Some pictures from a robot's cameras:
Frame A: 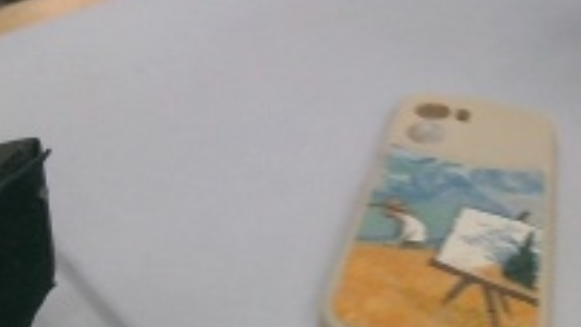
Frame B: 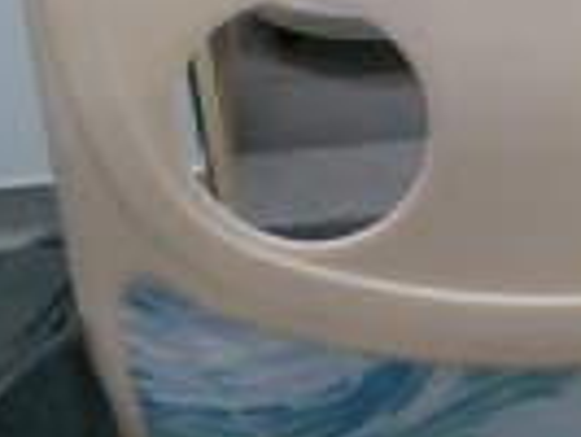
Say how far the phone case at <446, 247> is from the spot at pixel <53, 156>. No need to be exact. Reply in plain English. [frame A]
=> Just about 21 cm.
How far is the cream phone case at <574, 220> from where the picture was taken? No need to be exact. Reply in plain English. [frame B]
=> Approximately 7 cm.
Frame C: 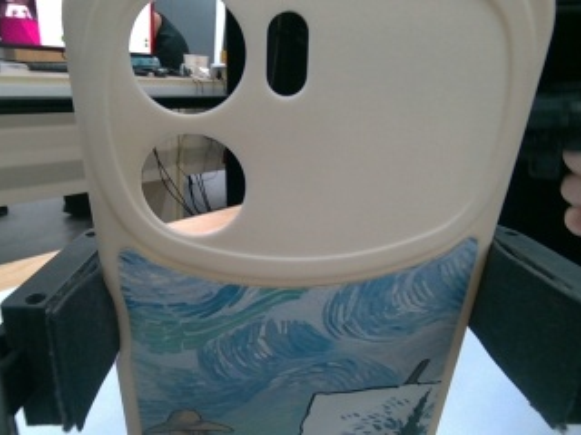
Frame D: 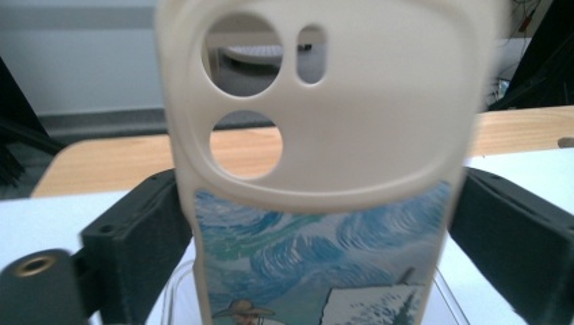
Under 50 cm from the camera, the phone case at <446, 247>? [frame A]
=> Yes
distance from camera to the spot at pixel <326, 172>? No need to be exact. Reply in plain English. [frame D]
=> It's roughly 7 cm from the lens.
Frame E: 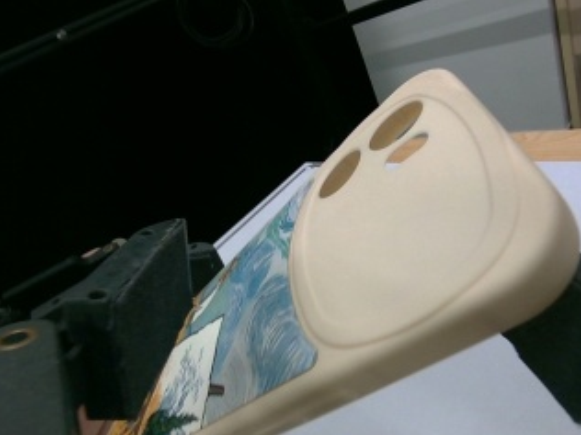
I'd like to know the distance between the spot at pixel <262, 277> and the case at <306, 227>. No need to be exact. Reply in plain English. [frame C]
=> That's roughly 1 cm.
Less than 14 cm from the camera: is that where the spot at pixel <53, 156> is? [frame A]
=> No
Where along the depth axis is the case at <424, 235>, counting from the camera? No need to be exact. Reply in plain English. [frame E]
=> Close to 6 cm.
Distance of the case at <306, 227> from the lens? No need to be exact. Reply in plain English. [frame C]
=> About 7 cm from the camera.
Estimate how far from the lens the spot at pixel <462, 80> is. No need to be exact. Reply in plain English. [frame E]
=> Its depth is about 143 cm.
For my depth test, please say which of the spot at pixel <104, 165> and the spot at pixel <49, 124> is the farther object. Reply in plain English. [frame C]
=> The more distant is the spot at pixel <49, 124>.
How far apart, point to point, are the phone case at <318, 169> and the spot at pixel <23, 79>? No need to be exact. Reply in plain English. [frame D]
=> My estimate is 145 cm.
